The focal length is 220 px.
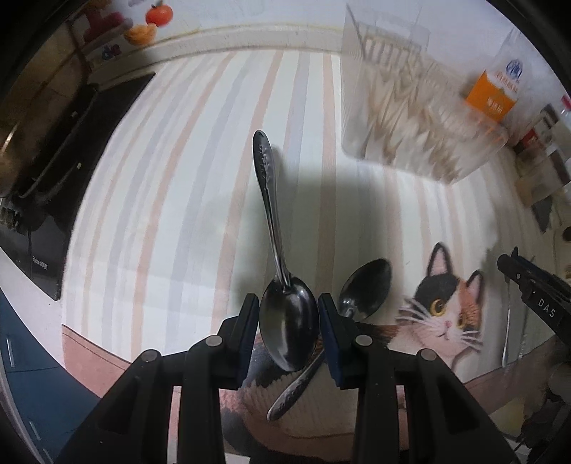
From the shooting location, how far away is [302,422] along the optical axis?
0.149 meters

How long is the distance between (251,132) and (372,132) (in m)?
0.128

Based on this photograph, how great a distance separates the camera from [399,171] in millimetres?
205

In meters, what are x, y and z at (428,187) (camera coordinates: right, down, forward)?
(0.158, -0.062, 0.203)

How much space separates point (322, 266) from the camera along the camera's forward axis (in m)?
0.183

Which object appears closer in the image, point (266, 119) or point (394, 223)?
point (394, 223)

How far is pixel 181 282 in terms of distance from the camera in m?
0.177

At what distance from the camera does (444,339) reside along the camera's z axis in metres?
0.164

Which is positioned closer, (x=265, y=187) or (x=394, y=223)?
(x=265, y=187)

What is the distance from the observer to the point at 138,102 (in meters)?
0.237

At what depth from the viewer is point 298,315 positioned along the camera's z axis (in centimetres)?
12.2

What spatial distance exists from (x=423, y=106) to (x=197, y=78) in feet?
1.028

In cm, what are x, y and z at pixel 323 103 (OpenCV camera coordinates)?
(4.5, -17.3, 22.9)

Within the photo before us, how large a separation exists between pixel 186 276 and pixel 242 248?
5.8 centimetres

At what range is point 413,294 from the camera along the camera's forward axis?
0.578 feet

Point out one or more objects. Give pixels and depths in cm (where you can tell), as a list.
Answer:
- steel spoon (286, 307): 12.2 cm
- black stove (54, 178)

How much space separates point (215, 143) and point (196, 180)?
4.8cm

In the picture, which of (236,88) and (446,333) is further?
(236,88)
